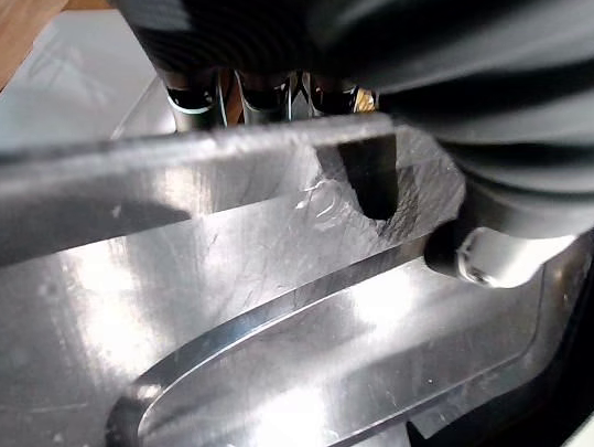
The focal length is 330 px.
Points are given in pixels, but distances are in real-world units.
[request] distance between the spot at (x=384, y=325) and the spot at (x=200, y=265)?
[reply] 2.6 inches
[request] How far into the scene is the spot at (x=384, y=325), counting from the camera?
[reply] 4.4 inches
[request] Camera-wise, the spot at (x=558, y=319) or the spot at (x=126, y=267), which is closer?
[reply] The spot at (x=126, y=267)
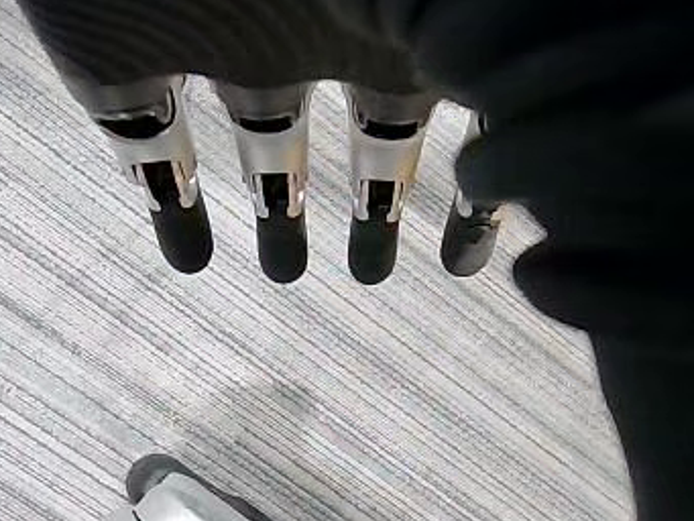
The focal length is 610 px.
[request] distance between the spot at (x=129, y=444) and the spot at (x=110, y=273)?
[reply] 6.2 inches
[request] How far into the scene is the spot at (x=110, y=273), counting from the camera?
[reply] 22.5 inches
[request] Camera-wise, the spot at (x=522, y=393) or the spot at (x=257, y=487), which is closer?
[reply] The spot at (x=257, y=487)
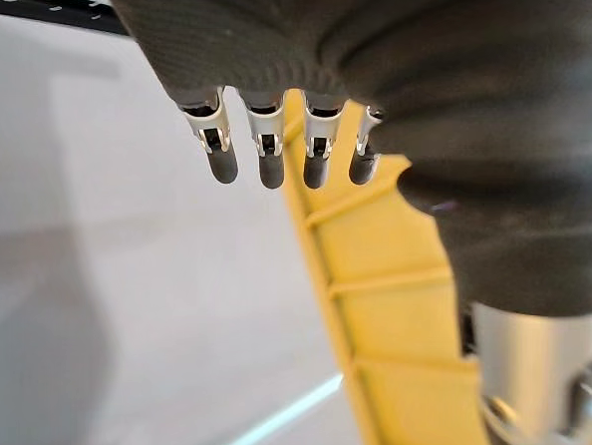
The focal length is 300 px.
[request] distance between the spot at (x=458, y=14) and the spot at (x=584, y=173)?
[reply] 1.3 inches
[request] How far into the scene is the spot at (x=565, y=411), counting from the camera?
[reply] 2.5 inches
